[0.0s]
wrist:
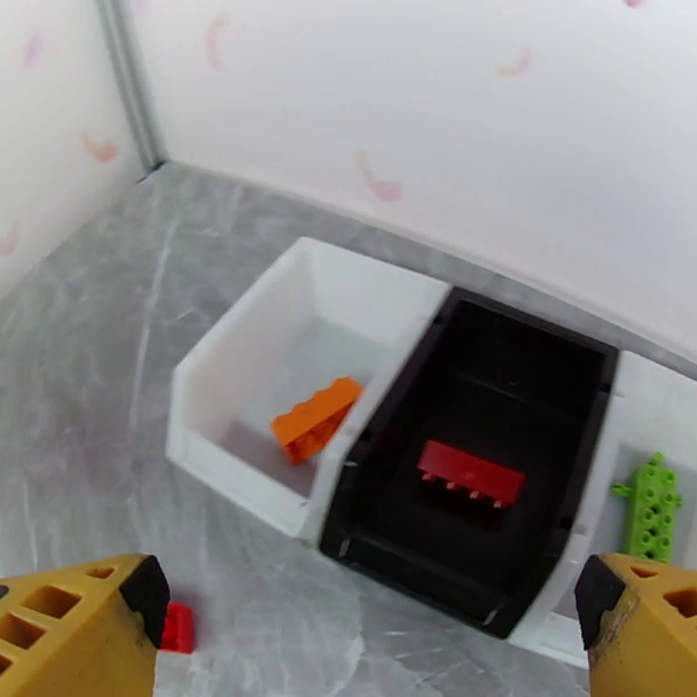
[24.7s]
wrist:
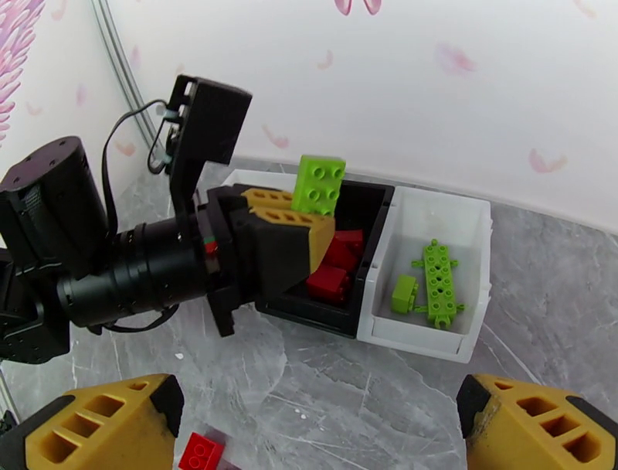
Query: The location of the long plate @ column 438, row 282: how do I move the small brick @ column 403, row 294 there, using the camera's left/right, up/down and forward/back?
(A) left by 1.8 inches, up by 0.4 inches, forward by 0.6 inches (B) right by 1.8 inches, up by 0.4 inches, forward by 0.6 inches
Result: (B)
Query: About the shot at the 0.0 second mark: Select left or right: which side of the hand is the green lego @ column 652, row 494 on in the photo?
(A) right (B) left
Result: (A)
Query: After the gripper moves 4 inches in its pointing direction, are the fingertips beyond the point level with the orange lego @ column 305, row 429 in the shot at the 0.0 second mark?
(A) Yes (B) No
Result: (B)
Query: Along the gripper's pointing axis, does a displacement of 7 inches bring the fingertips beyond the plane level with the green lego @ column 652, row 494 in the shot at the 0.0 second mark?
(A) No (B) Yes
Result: (B)
